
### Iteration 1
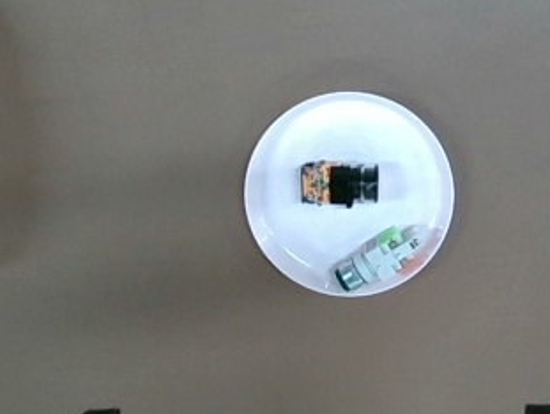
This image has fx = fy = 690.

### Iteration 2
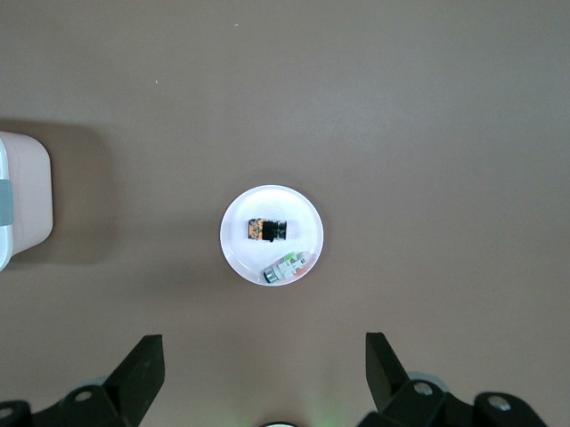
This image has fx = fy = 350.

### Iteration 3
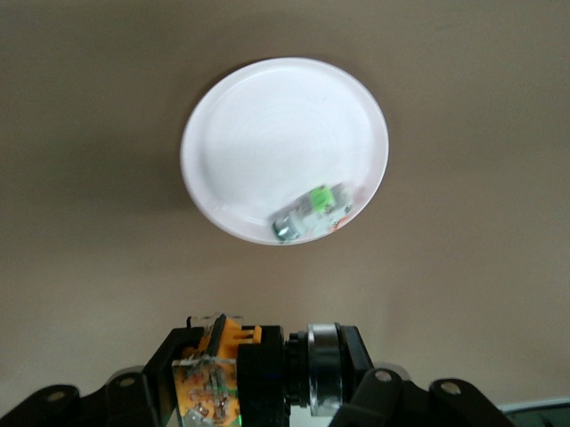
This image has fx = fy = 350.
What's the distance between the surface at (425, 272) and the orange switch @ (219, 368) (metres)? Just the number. 0.376
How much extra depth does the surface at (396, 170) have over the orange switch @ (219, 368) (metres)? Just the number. 0.221
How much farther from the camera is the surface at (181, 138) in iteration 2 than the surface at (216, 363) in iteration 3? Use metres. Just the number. 0.485
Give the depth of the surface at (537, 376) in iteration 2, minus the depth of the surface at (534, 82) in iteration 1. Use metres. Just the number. 0.101
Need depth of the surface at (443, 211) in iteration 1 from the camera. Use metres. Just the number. 0.597
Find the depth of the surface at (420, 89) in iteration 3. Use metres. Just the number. 0.299
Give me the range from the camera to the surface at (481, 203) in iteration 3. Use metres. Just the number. 0.381
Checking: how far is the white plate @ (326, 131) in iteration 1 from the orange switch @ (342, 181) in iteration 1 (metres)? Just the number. 0.051
